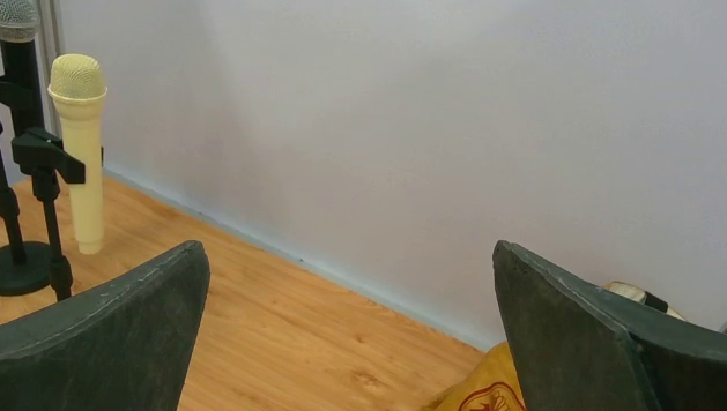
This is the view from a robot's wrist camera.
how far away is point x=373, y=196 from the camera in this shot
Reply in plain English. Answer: The depth of point x=373, y=196 is 79 centimetres.
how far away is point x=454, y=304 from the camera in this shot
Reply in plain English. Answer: The depth of point x=454, y=304 is 82 centimetres.
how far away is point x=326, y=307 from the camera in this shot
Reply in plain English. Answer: The depth of point x=326, y=307 is 82 centimetres.
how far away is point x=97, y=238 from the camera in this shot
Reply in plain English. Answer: The depth of point x=97, y=238 is 57 centimetres.
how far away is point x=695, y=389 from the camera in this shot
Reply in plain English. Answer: The depth of point x=695, y=389 is 6 centimetres.
